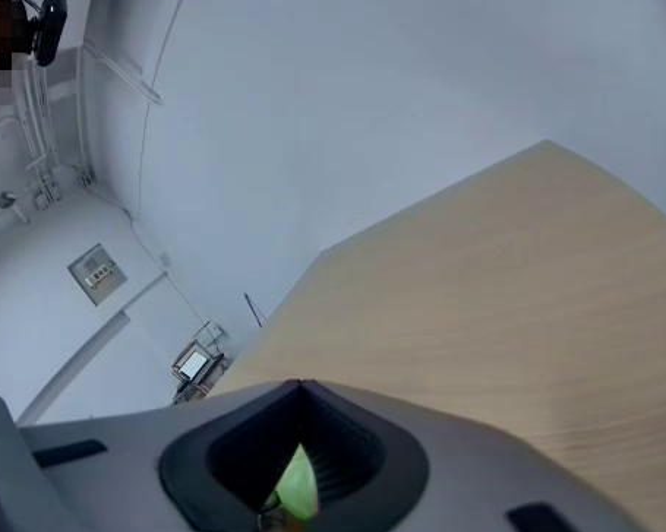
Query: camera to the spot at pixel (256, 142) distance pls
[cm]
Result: About 83.8 cm
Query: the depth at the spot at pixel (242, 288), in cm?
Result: About 160.5 cm
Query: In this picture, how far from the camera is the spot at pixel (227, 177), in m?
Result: About 1.012 m
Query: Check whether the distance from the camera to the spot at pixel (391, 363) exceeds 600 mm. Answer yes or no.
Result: No
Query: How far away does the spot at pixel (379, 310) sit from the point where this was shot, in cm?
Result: About 41.3 cm
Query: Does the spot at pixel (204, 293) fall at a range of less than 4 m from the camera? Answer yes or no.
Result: Yes
